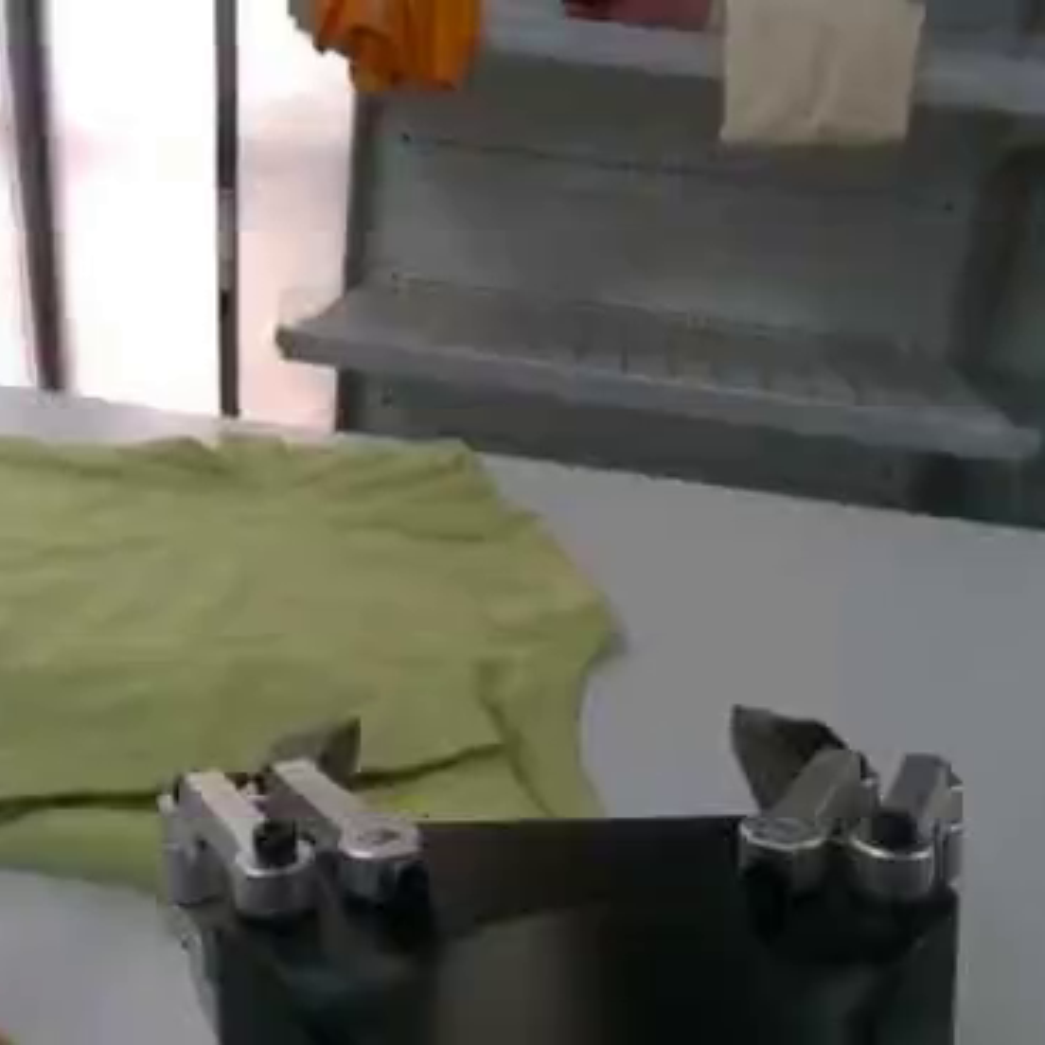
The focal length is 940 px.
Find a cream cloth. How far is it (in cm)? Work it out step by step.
Position in the image: (819, 55)
Edges: (725, 72), (912, 72)
Span in the image = 912 - 725 = 187 px
True span: about 18.7 cm
Depth = focal length * true span / span in the image = 940 * 18.7 / 187 = 94.0 cm
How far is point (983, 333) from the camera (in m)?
1.326
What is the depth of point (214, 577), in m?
0.401
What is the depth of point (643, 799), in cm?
30.0
